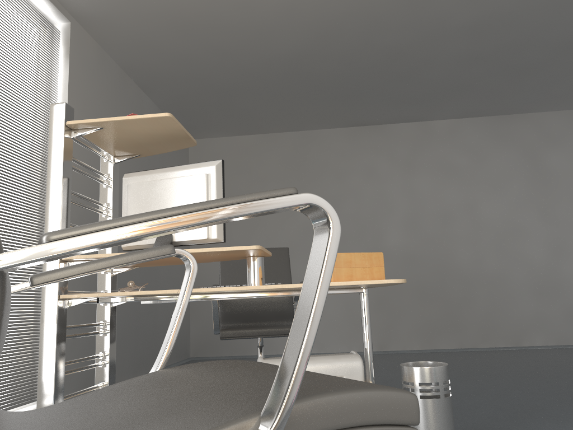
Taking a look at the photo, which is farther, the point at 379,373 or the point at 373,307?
the point at 373,307

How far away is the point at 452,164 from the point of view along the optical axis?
652 centimetres

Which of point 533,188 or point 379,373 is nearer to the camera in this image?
point 379,373

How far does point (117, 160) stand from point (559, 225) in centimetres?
565

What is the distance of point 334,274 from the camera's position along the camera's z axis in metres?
1.96

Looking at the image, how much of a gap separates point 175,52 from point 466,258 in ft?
13.9

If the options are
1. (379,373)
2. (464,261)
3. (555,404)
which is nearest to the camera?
(555,404)

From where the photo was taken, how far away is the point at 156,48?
451 cm

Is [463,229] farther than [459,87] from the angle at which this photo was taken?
Yes

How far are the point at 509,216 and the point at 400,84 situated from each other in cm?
230

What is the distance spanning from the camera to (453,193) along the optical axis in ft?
21.2

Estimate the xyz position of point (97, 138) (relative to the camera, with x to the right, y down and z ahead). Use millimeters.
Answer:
(-888, -359, 2332)

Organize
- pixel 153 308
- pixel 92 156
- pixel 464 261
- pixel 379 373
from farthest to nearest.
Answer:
pixel 464 261
pixel 153 308
pixel 379 373
pixel 92 156

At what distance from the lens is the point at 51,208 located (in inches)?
82.3

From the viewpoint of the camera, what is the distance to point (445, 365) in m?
2.14

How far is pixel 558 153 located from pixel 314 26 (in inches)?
157

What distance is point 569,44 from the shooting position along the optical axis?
476 centimetres

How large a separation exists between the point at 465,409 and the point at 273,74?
141 inches

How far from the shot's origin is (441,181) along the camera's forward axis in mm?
6495

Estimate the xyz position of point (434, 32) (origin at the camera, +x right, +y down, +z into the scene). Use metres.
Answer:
(1.33, -1.63, 4.45)

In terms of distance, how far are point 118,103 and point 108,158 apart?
92.6 inches

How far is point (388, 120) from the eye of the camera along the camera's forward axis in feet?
21.6

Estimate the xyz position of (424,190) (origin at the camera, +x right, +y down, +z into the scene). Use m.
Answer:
(1.81, -0.32, 6.50)
